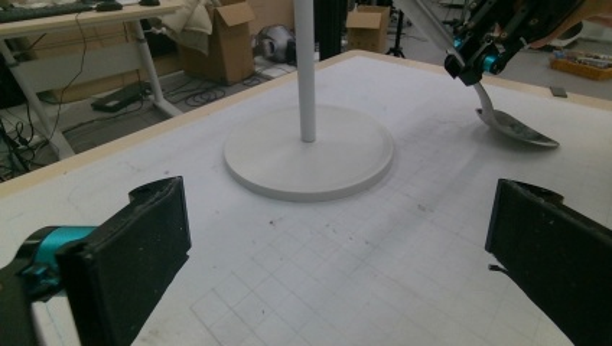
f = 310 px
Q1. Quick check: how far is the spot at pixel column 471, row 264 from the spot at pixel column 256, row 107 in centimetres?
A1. 37.4

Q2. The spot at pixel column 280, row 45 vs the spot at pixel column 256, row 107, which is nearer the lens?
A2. spot at pixel column 256, row 107

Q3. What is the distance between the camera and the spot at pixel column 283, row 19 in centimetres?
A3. 304.2

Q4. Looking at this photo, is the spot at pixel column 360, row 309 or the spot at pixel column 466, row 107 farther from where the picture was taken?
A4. spot at pixel column 466, row 107

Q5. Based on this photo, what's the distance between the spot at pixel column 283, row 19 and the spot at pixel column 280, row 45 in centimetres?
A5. 77.6

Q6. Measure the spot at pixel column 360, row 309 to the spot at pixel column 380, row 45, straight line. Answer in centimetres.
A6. 273.4

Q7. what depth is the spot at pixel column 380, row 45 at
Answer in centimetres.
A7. 262.5

